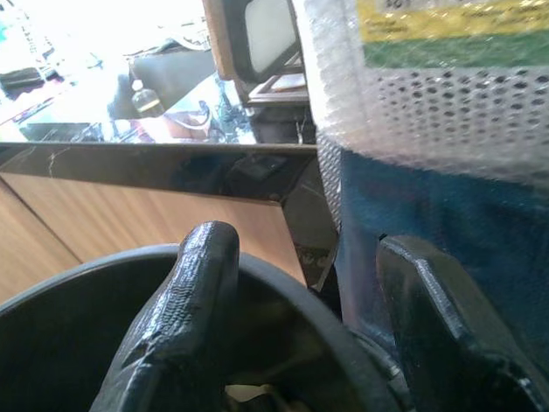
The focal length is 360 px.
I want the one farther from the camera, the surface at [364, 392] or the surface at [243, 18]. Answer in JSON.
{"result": "surface at [243, 18]"}

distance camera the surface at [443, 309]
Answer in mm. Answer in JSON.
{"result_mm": 66}

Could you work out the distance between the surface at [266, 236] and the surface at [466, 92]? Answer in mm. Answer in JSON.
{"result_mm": 406}

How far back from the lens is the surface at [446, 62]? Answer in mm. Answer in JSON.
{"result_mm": 163}

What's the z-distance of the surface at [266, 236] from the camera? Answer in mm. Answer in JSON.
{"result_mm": 547}

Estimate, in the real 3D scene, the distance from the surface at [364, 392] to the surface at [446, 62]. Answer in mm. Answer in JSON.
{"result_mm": 145}

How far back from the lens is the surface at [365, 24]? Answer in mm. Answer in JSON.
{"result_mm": 173}

